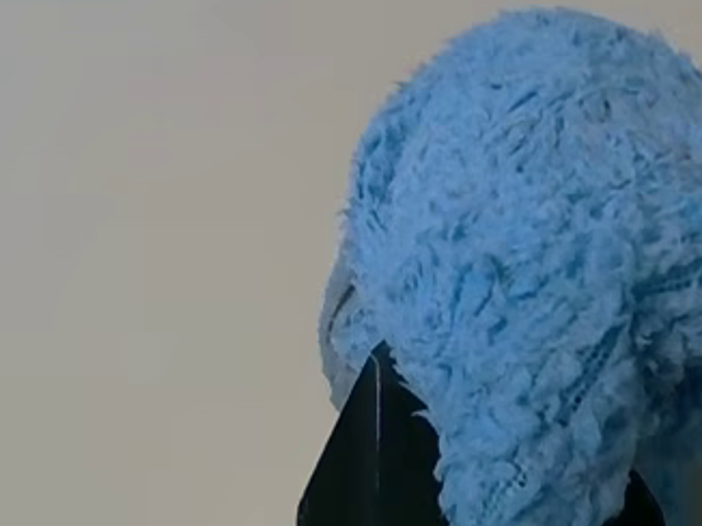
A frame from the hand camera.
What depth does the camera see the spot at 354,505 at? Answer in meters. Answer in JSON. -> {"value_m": 0.085}
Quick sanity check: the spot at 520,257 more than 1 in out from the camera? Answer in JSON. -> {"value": true}
